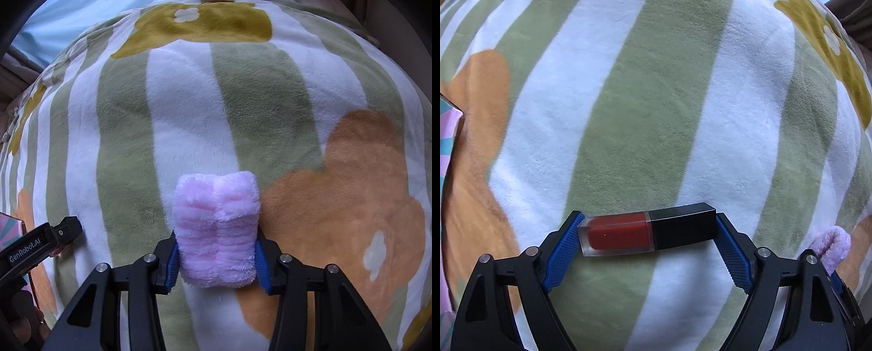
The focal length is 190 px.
**What distance separates the black cap at (684, 227) from the camera in cm? Answer in a sentence.**
The black cap at (684, 227) appears at a camera distance of 9.4 cm.

**What's the distance to the striped blanket at (649, 101) from the camera position in cm? Answer in a sentence.**
The striped blanket at (649, 101) appears at a camera distance of 10.0 cm.

**How far does the camera sit from the surface at (712, 123) in cm? Answer in a sentence.**
The surface at (712, 123) lies at roughly 10.3 cm from the camera.

**Would the surface at (656, 291) be more than 6.6 cm from the camera in this shot? Reply YES or NO.**
YES

**I'd like to know the distance between the black cap at (684, 227) and the striped blanket at (649, 101). Use cm. Answer in a sentence.**
The vector from the black cap at (684, 227) to the striped blanket at (649, 101) has a length of 7.2 cm.

**What's the distance to the surface at (706, 158) from the camera position in cm? Answer in a sentence.**
Seen from the camera, the surface at (706, 158) lies at a depth of 10.4 cm.

**What's the camera depth reading for the surface at (501, 119) in cm? Answer in a sentence.**
Relative to the camera, the surface at (501, 119) sits at a depth of 9.0 cm.

**depth from camera for the surface at (744, 106)
Use cm. Tell me briefly.**
The camera depth at the surface at (744, 106) is 10.3 cm.

